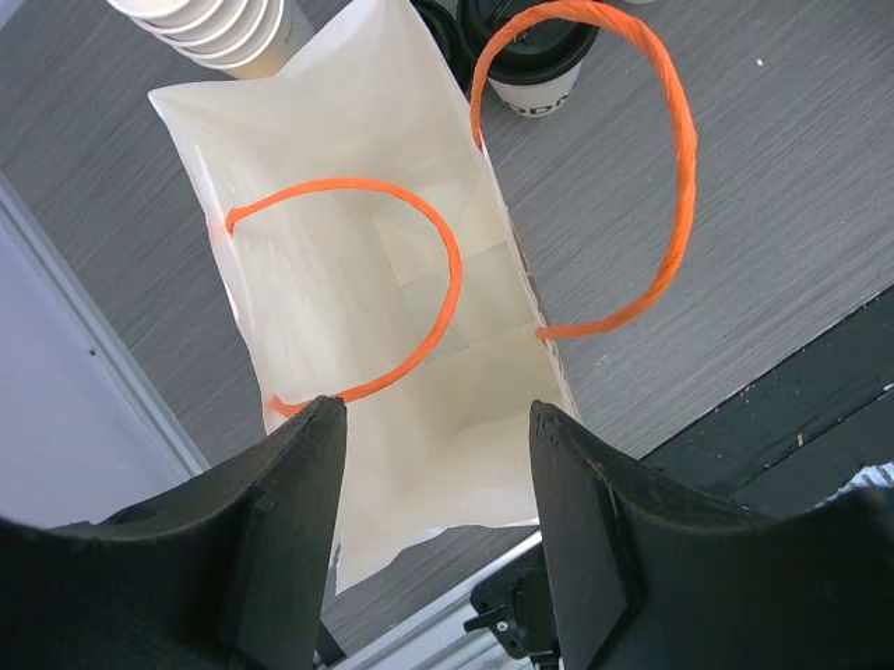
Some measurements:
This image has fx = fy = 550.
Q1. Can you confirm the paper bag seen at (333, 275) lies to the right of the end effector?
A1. No

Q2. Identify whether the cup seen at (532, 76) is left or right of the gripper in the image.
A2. Right

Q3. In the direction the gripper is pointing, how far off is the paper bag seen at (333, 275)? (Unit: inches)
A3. About 5.9 inches

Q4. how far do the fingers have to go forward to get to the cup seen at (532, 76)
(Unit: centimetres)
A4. About 26.0 centimetres

